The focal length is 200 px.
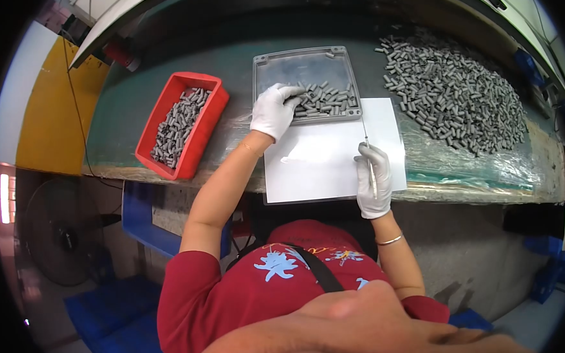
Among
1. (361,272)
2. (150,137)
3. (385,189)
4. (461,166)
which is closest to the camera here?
(361,272)

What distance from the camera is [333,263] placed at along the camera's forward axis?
0.251 metres

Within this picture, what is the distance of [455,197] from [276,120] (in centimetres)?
44.0

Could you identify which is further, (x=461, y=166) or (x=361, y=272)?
(x=461, y=166)

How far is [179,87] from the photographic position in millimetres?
460

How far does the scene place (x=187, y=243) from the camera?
11.55 inches

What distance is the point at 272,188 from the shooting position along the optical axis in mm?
405

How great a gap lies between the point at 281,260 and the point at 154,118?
0.466m

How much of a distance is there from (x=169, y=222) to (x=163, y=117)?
0.632 meters

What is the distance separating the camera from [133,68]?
607mm

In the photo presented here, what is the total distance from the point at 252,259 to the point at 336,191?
213 mm

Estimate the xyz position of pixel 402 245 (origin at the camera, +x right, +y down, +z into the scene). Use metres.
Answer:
(0.226, 0.132, 0.308)

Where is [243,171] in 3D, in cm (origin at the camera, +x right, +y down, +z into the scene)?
(-6.9, -0.9, 34.8)

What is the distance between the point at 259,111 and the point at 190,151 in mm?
175

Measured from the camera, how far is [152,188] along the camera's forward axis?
0.868m

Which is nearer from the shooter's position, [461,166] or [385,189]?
[385,189]

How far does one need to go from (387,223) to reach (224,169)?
1.014ft

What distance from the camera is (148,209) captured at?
0.866m

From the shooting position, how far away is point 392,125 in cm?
37.5

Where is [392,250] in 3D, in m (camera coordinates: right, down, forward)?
(0.206, 0.139, 0.312)

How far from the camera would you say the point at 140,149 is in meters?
0.421

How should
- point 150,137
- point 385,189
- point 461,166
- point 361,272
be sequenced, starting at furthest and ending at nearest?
point 150,137 → point 461,166 → point 385,189 → point 361,272
